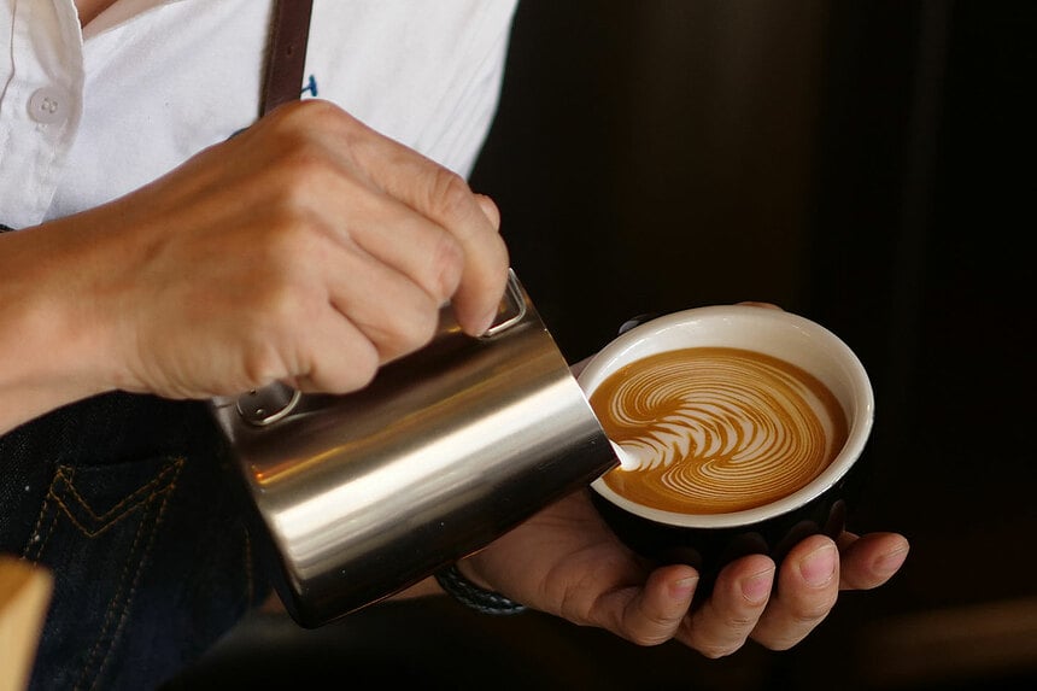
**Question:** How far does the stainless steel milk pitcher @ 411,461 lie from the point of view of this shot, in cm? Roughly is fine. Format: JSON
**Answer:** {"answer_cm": 50}

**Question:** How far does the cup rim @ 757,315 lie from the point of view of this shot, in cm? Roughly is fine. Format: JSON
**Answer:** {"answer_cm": 60}

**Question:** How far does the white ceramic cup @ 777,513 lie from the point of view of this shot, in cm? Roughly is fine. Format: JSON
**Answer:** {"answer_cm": 52}

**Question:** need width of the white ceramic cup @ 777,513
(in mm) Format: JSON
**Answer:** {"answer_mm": 93}

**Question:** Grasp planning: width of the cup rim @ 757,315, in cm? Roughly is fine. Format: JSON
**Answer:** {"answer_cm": 10}

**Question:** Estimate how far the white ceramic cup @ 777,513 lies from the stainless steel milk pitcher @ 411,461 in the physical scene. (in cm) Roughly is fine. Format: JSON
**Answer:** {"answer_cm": 11}

